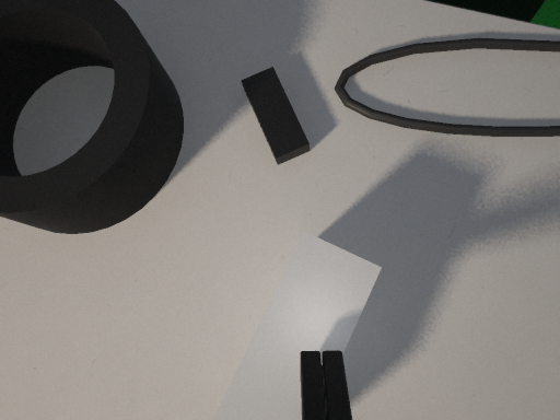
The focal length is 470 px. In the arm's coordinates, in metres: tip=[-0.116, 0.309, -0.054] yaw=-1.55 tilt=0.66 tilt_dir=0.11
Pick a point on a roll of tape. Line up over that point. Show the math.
Roll of tape: pixel (126, 132)
Going straight down, the gripper lands at: (320, 358)
Offset right in the image ≈ -0.074 m
Offset up in the image ≈ 0.087 m
Image right, in the arm's axes = (cos(yaw), sin(yaw)) = (cos(-1.55), sin(-1.55)) = (0.021, -1.000)
Image up, in the arm's axes = (-sin(yaw), cos(yaw)) = (1.000, 0.021)
Move = offset right · image right + offset up · image up = -0.074 · (0.021, -1.000) + 0.087 · (1.000, 0.021) = (0.085, 0.076) m
Target = tip + move = (-0.116, 0.309) + (0.085, 0.076) = (-0.031, 0.385) m
Distance to move = √(0.085² + 0.076²) = 0.114 m
Lined up already (within 0.02 m)? 0.114 ≥ 0.02, so no
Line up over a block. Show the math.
Block: pixel (296, 324)
Going straight down, the gripper lands at: (320, 358)
Offset right in the image ≈ -0.009 m
Offset up in the image ≈ 0.012 m
Image right, in the arm's axes = (cos(yaw), sin(yaw)) = (cos(-1.55), sin(-1.55)) = (0.021, -1.000)
Image up, in the arm's axes = (-sin(yaw), cos(yaw)) = (1.000, 0.021)
Move = offset right · image right + offset up · image up = -0.009 · (0.021, -1.000) + 0.012 · (1.000, 0.021) = (0.012, 0.009) m
Target = tip + move = (-0.116, 0.309) + (0.012, 0.009) = (-0.104, 0.318) m
Distance to move = √(0.012² + 0.009²) = 0.015 m
Lined up already (within 0.02 m)? 0.015 < 0.02, so yes
